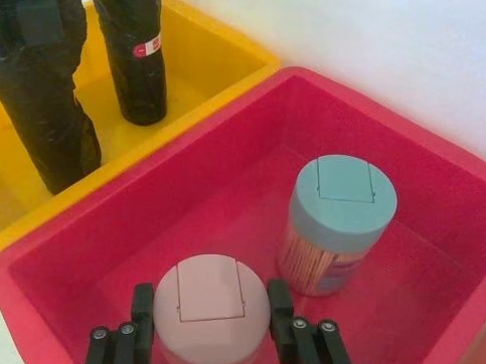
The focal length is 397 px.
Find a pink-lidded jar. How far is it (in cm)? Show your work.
Pixel: (209, 323)
Edge pixels: (154, 316), (270, 316)
Size in the image = 270 − 154 = 116 px
True size ≈ 4.6 cm
Distance from the camera = focal length × true size ÷ size in the image = 397 × 4.6 ÷ 116 = 15.7 cm
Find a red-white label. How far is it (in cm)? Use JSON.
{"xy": [143, 46], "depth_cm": 27.6}
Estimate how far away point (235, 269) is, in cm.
16.4
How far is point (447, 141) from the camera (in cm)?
22.9
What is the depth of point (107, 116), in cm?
33.9
